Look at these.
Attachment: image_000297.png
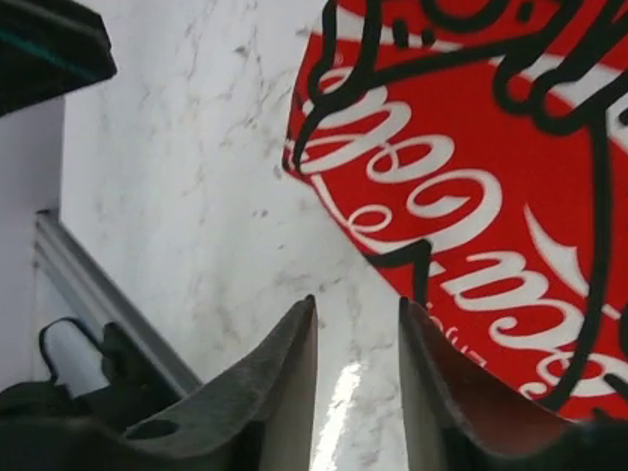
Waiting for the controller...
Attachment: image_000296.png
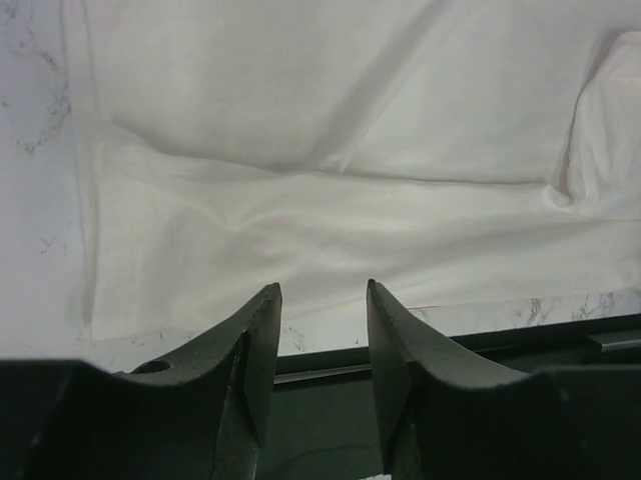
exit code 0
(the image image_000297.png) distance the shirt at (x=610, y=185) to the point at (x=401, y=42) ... 4 inches
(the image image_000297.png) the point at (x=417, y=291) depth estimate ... 10 inches
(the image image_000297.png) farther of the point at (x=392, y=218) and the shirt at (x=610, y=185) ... the point at (x=392, y=218)
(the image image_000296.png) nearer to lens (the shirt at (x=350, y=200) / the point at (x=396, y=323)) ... the point at (x=396, y=323)
